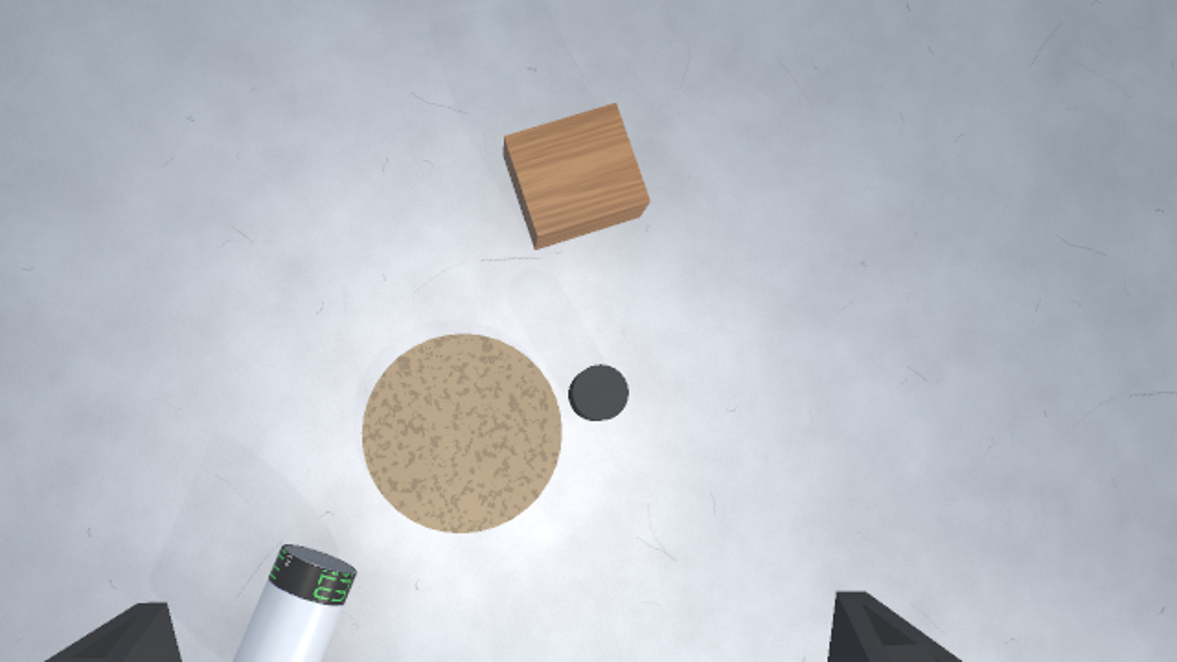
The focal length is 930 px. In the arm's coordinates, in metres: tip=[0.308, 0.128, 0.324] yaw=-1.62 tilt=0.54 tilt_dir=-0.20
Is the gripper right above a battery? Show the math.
Battery: at (297, 607)
Spot straight below the gripper: (498, 484)
Gap right in the picture ≈ -0.080 m
Gap up in the picture ≈ -0.045 m
Picture right, in the arm's axes = (cos(yaw), sin(yaw)) = (cos(-1.62), sin(-1.62)) = (-0.049, -0.999)
Picture up, in the arm's axes = (-sin(yaw), cos(yaw)) = (0.999, -0.049)
Move = gap right * picture right + gap up * picture up = -0.080 * (-0.049, -0.999) + (-0.045) * (0.999, -0.049) = (-0.041, 0.082) m
Goal = tip + move = (0.308, 0.128) + (-0.041, 0.082) = (0.267, 0.210) m
Length of the move = sqrt((-0.041)^2 + 0.082^2) = 0.092 m
Lined up (within 0.02 m)? 0.092 >= 0.02, so no
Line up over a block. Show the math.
Block: at (574, 175)
Spot straight below the gripper: (498, 484)
Gap right in the picture ≈ 0.033 m
Gap up in the picture ≈ 0.133 m
Picture right, in the arm's axes = (cos(yaw), sin(yaw)) = (cos(-1.62), sin(-1.62)) = (-0.049, -0.999)
Picture up, in the arm's axes = (-sin(yaw), cos(yaw)) = (0.999, -0.049)
Move = gap right * picture right + gap up * picture up = 0.033 * (-0.049, -0.999) + 0.133 * (0.999, -0.049) = (0.131, -0.039) m
Goal = tip + move = (0.308, 0.128) + (0.131, -0.039) = (0.439, 0.089) m
Length of the move = sqrt(0.131^2 + (-0.039)^2) = 0.137 m
Already lined up (within 0.02 m)? 0.137 >= 0.02, so no
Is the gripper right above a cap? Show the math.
Cap: at (598, 392)
Spot straight below the gripper: (498, 484)
Gap right in the picture ≈ 0.042 m
Gap up in the picture ≈ 0.039 m
Picture right, in the arm's axes = (cos(yaw), sin(yaw)) = (cos(-1.62), sin(-1.62)) = (-0.049, -0.999)
Picture up, in the arm's axes = (-sin(yaw), cos(yaw)) = (0.999, -0.049)
Move = gap right * picture right + gap up * picture up = 0.042 * (-0.049, -0.999) + 0.039 * (0.999, -0.049) = (0.037, -0.044) m
Goal = tip + move = (0.308, 0.128) + (0.037, -0.044) = (0.345, 0.084) m
Length of the move = sqrt(0.037^2 + (-0.044)^2) = 0.057 m
Lined up (within 0.02 m)? 0.057 >= 0.02, so no
